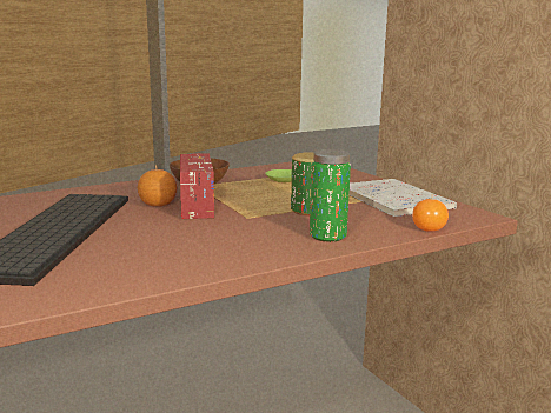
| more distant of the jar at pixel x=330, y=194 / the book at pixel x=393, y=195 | The book. |
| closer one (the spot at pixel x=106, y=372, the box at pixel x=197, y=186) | The box at pixel x=197, y=186. |
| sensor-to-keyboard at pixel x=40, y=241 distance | 0.923 m. |
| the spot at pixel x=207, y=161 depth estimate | 1.166 m. |
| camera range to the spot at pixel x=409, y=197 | 1.221 m. |
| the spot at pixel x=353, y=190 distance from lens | 1.270 m. |
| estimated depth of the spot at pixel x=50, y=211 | 1.085 m. |
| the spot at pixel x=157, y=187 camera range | 1.141 m. |
